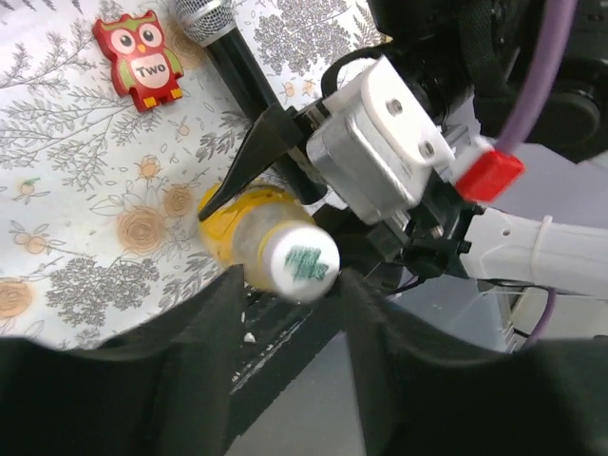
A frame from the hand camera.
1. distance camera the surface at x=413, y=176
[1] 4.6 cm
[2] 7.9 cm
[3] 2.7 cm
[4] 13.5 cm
4
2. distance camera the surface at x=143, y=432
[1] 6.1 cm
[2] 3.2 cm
1
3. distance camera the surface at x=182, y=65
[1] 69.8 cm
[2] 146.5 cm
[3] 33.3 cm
3
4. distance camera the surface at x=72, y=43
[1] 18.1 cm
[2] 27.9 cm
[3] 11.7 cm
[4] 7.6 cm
2
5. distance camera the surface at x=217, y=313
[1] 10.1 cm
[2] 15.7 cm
1
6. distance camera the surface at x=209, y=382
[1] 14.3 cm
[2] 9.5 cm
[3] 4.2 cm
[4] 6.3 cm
2
